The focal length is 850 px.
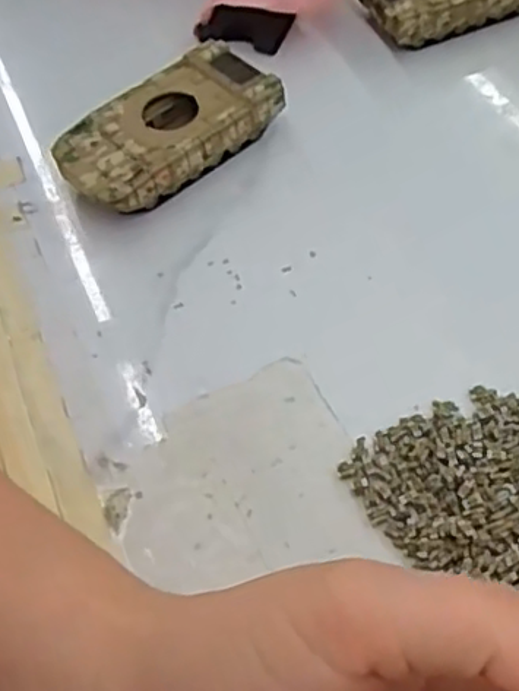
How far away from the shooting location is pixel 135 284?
34.4 centimetres

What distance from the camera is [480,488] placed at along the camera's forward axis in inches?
10.73

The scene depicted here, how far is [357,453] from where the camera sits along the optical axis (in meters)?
0.29

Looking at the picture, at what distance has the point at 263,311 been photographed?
329 mm

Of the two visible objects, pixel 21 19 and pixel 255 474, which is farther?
pixel 21 19

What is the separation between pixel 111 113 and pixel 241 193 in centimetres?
6.6

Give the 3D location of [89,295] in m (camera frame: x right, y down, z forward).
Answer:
(-0.068, -0.020, 0.342)

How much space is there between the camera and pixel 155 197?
35.4 cm

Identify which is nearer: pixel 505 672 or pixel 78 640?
pixel 505 672

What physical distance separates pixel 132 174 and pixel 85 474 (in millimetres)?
125

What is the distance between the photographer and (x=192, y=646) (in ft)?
0.57

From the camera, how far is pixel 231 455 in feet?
0.97

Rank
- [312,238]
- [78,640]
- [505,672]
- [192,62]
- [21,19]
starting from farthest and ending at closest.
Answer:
[21,19]
[192,62]
[312,238]
[78,640]
[505,672]

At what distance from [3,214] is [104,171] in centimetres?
5.2

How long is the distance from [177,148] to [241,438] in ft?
0.42

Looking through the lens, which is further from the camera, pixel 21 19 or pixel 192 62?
pixel 21 19

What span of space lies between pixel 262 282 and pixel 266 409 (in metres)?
0.06

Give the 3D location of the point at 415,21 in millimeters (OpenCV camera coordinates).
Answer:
(74, -154, 392)

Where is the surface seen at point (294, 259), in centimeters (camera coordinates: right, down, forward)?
(1.4, -3.5, 34.2)

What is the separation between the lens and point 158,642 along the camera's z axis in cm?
17.9

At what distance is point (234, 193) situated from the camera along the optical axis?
14.56 inches

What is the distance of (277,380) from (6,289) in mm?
120

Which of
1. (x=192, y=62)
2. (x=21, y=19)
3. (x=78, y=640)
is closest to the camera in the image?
(x=78, y=640)
